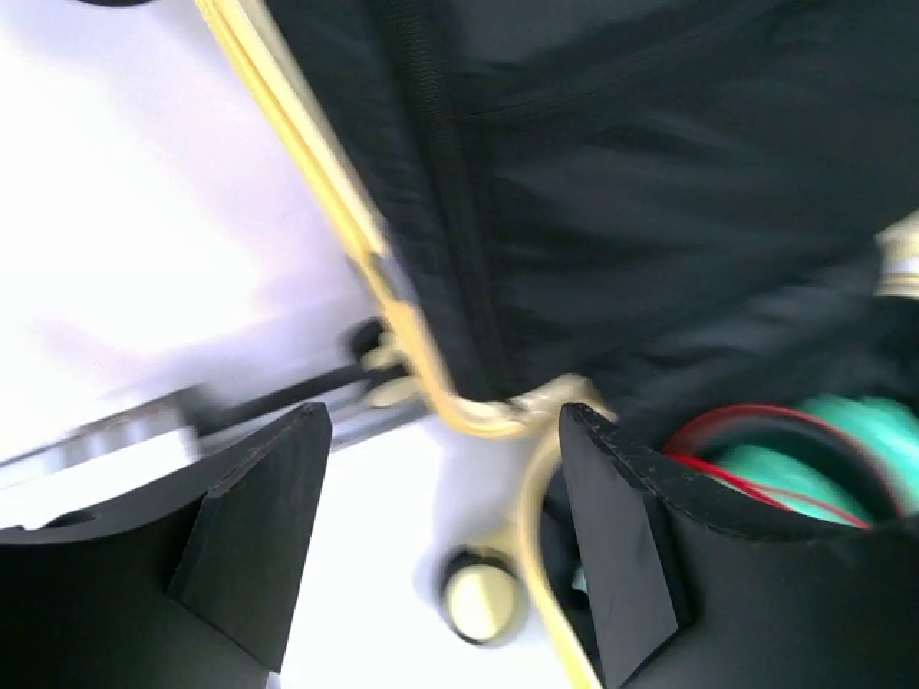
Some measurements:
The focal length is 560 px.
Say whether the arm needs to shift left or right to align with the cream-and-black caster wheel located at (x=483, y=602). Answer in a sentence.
The cream-and-black caster wheel located at (x=483, y=602) is positioned to the gripper's right.
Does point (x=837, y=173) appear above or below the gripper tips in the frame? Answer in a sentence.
Point (x=837, y=173) appears above the gripper tips in the frame.
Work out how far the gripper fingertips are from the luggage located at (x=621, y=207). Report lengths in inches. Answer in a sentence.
Measured from the fingertips, the luggage located at (x=621, y=207) is 6.0 inches away.
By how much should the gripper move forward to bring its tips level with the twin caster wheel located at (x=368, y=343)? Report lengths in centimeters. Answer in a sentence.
In the gripper's forward direction, the gap from the tips to the twin caster wheel located at (x=368, y=343) measures 17.7 centimeters.
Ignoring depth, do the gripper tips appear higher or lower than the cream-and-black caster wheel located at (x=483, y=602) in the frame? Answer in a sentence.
In the frame, the gripper tips appear higher than the cream-and-black caster wheel located at (x=483, y=602).
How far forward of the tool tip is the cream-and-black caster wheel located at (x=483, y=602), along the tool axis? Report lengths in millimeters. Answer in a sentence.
Depth-wise, along the approach, the cream-and-black caster wheel located at (x=483, y=602) lies in front of the fingers by 24 millimeters.
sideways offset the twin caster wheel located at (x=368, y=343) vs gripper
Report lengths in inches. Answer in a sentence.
The side offset from the fingertips to the twin caster wheel located at (x=368, y=343) works out to 2.4 inches to the left.
